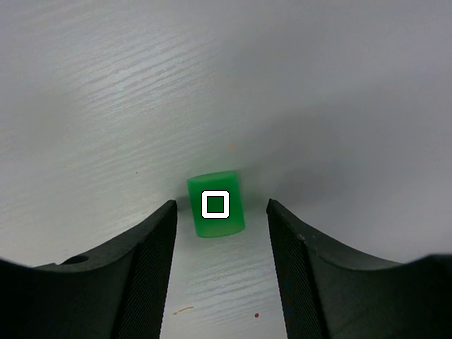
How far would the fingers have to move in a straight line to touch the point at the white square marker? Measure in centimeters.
0.9

